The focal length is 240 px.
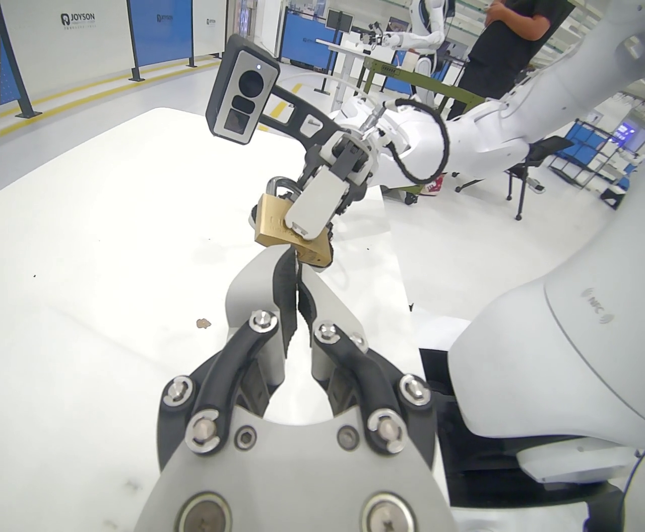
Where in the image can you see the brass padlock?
[274,223]

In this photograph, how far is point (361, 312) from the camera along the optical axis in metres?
0.300

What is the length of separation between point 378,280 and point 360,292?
42 millimetres

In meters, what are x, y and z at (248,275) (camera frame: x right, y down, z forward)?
(-0.024, 0.003, 0.102)

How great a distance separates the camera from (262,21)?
3.975 meters

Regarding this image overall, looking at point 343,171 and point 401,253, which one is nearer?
point 343,171

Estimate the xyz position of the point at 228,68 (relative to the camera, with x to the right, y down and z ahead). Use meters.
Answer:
(-0.053, -0.139, 0.161)

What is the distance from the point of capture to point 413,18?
1764 mm

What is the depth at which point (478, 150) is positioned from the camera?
1.293 ft

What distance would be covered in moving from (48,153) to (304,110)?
2.042m

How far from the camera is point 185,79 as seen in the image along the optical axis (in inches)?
116.21

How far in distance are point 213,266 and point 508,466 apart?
58.0cm

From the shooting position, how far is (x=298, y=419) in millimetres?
204

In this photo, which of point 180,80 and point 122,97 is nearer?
point 122,97

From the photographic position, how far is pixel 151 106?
7.107 ft

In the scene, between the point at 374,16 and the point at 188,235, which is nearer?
the point at 188,235

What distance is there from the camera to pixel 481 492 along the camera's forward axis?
0.390m

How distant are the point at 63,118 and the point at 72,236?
237.1 centimetres
